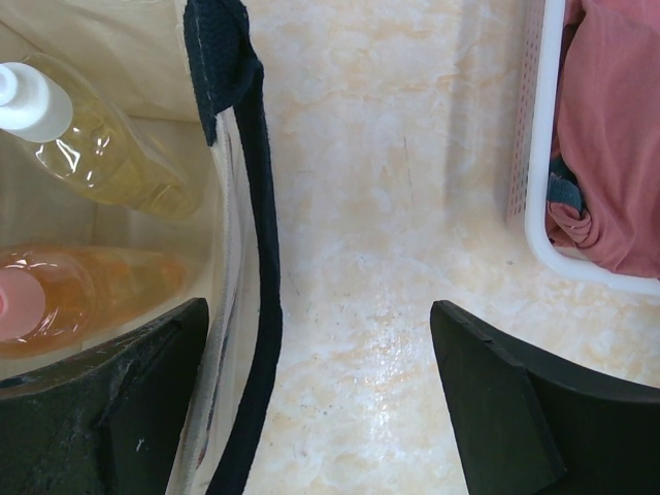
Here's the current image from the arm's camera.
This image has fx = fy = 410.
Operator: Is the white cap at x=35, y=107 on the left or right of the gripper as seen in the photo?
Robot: Left
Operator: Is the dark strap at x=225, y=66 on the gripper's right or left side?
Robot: Left
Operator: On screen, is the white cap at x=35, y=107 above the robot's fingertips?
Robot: Yes
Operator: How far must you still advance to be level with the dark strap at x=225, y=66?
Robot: Approximately 3.2 cm
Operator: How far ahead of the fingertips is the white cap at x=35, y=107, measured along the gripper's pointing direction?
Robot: Approximately 7.8 cm
